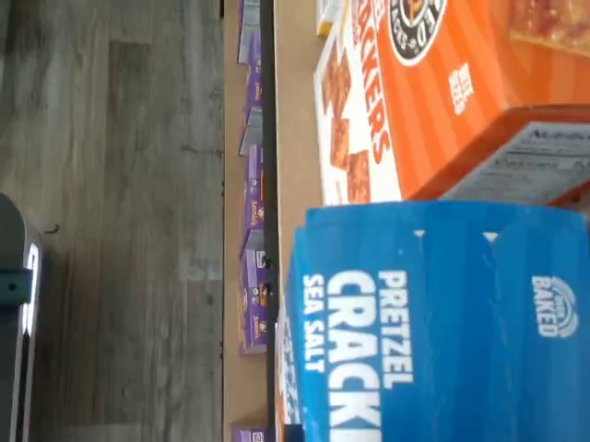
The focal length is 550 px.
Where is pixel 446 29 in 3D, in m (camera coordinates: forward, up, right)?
(0.182, 0.066, 0.047)

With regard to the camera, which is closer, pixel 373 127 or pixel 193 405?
pixel 373 127

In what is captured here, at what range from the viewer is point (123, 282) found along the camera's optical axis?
3.360 ft

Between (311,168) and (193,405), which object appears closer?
(311,168)

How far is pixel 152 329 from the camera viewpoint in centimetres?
101.0

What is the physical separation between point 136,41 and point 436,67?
1113 mm

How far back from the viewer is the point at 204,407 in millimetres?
988

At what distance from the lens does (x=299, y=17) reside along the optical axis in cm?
40.1

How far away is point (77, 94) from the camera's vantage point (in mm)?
1114

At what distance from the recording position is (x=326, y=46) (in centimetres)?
34.7

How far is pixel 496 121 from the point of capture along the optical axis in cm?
15.9

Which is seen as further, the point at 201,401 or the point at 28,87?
the point at 28,87

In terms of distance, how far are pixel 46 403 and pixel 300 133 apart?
79.6 centimetres

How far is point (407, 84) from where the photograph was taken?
0.216m

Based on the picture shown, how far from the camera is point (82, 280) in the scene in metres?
1.011

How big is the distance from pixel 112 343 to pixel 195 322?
147 mm

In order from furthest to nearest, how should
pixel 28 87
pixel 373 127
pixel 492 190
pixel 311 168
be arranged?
pixel 28 87, pixel 311 168, pixel 373 127, pixel 492 190

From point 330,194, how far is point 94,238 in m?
0.807

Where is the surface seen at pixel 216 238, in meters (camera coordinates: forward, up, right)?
(1.082, -0.014, -0.169)

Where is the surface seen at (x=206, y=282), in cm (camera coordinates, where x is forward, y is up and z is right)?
(105.4, -9.7, -18.2)

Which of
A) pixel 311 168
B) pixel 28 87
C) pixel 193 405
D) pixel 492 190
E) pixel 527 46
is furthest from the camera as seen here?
pixel 28 87

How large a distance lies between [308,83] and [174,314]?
0.729 metres

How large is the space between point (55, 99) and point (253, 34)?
44.7 cm
